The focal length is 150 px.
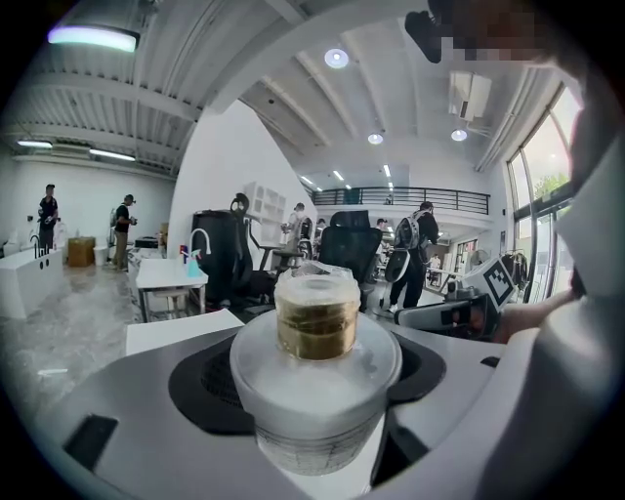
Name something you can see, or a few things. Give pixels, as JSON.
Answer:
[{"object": "bottle", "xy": [315, 382]}]

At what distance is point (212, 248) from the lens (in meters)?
1.325

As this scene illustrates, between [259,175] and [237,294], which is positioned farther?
[259,175]

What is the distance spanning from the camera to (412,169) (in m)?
4.622

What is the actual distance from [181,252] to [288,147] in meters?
7.164

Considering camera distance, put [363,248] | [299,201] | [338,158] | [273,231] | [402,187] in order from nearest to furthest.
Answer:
[363,248]
[273,231]
[299,201]
[402,187]
[338,158]

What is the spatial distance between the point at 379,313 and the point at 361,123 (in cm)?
658.1

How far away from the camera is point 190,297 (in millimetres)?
1395

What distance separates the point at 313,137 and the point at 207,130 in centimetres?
585.7

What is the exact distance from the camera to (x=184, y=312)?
123.4 cm

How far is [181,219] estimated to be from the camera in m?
1.341

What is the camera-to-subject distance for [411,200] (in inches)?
184.81

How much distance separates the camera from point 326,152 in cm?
597.7

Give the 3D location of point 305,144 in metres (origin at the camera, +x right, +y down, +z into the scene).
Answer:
(-0.265, -5.196, 6.190)

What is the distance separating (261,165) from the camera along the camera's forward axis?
2.883m

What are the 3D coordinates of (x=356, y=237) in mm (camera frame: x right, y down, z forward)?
(361, -106, 1116)

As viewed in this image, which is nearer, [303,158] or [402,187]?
[402,187]

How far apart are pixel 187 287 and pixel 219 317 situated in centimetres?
54.1
